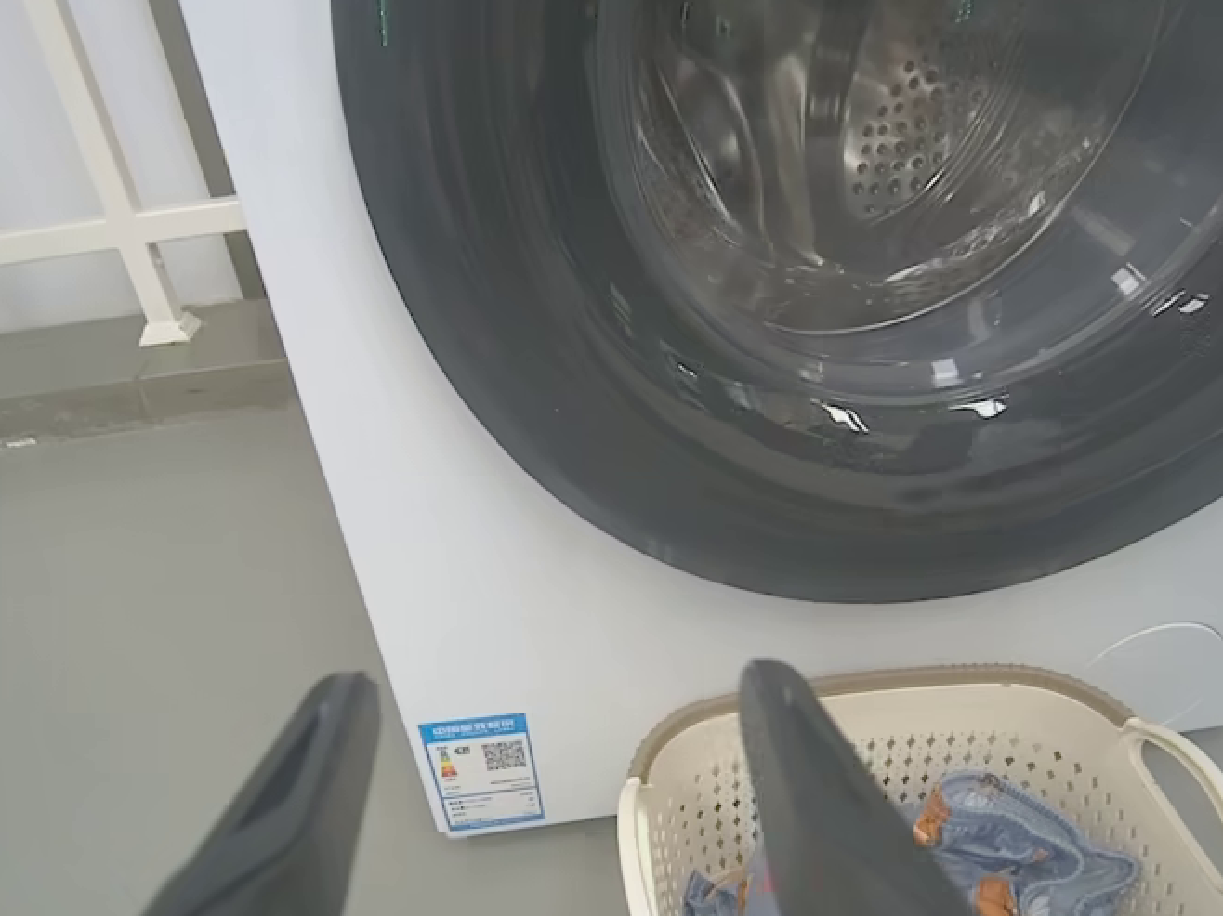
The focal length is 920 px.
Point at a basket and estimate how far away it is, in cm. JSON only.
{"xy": [1010, 719], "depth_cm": 53.6}
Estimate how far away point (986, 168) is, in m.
0.432
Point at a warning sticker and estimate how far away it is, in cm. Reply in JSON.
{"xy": [482, 757], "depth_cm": 55.6}
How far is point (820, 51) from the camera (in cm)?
39.9
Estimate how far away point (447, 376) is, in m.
0.392
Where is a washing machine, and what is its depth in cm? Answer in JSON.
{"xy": [870, 231], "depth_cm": 44.6}
